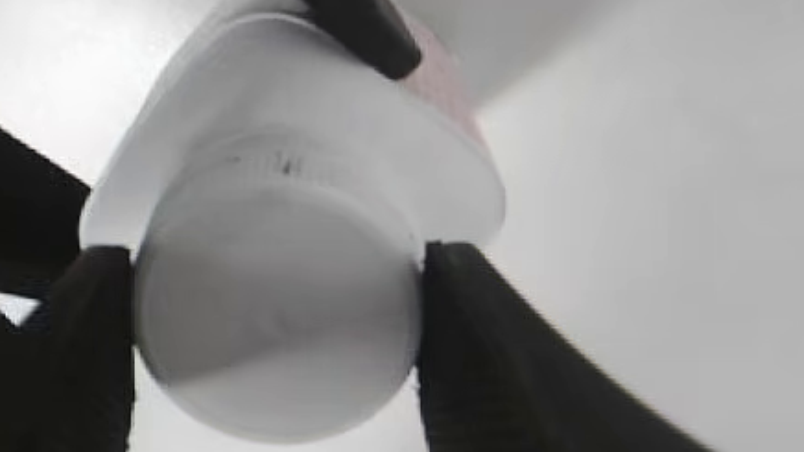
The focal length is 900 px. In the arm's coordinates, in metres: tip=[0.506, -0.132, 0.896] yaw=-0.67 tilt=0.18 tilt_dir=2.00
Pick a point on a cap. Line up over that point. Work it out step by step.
Cap: at (277, 333)
Spot straight below the gripper: (281, 313)
Gap right in the picture ≈ 0.001 m
Gap up in the picture ≈ -0.001 m
Picture right, in the arm's axes = (cos(yaw), sin(yaw)) = (cos(-0.67), sin(-0.67)) = (0.784, -0.621)
Picture up, in the arm's axes = (-sin(yaw), cos(yaw)) = (0.621, 0.784)
Move = gap right * picture right + gap up * picture up = 0.001 * (0.784, -0.621) + (-0.001) * (0.621, 0.784) = (0.000, -0.001) m
Goal = tip + move = (0.506, -0.132) + (0.000, -0.001) = (0.506, -0.133) m
Length of the move = sqrt(0.000^2 + (-0.001)^2) = 0.001 m
Already lined up (within 0.02 m)? 0.001 < 0.02, so yes
